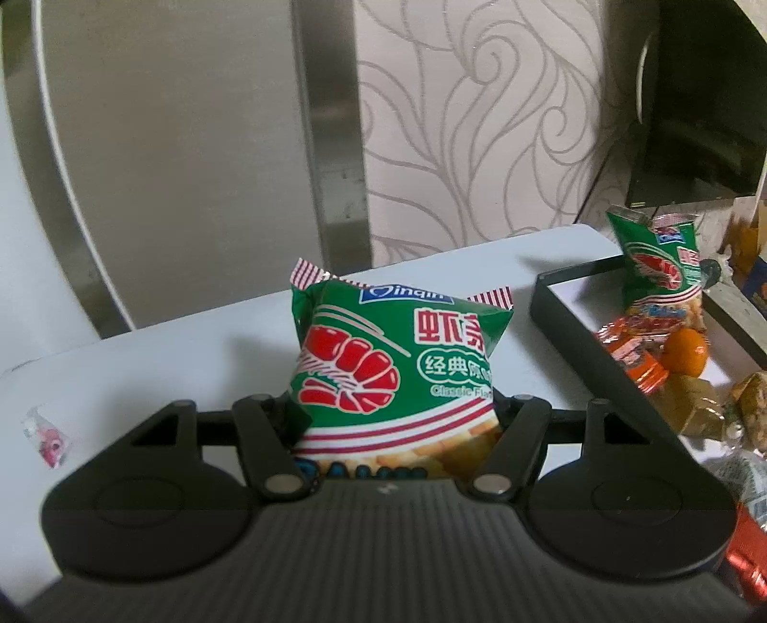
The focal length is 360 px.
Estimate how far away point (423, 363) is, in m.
0.097
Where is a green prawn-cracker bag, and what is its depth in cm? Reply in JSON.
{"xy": [392, 381], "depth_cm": 9.3}
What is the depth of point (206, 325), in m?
0.299
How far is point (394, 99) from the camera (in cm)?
37.7
